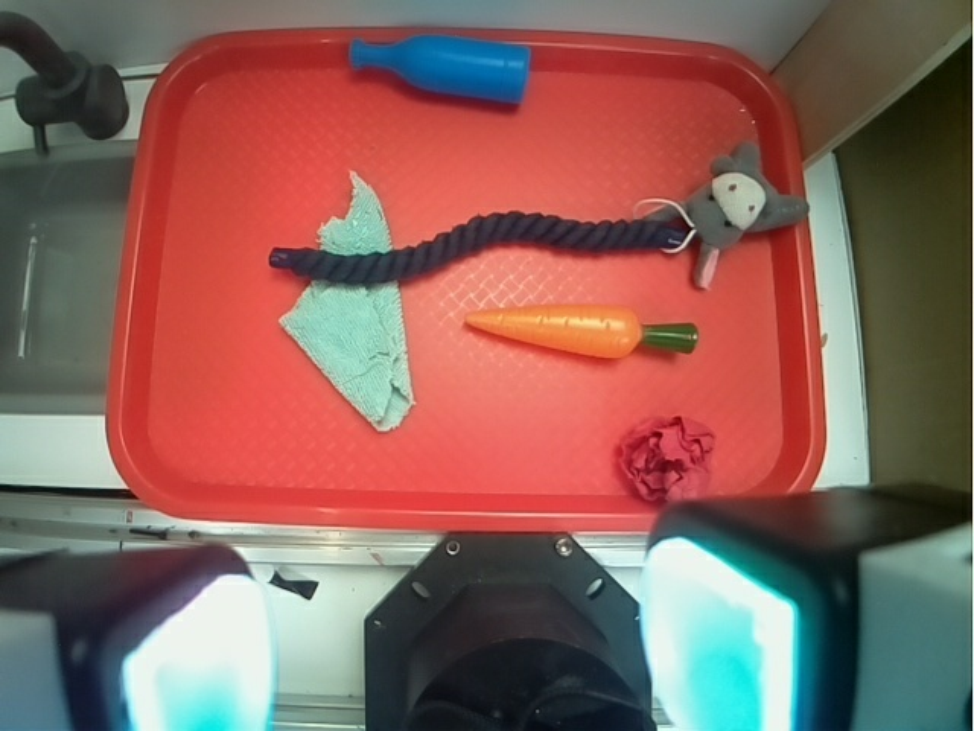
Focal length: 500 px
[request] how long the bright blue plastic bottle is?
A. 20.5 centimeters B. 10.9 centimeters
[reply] B. 10.9 centimeters
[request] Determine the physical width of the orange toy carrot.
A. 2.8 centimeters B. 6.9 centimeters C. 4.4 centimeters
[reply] A. 2.8 centimeters
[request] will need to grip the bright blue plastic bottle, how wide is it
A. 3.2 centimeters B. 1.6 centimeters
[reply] A. 3.2 centimeters
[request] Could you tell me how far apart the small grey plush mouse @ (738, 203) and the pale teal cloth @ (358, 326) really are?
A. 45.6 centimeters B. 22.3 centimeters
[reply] B. 22.3 centimeters
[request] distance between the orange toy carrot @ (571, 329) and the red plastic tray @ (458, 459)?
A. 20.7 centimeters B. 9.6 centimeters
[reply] B. 9.6 centimeters
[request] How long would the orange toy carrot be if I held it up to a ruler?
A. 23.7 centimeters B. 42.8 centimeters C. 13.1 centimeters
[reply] C. 13.1 centimeters
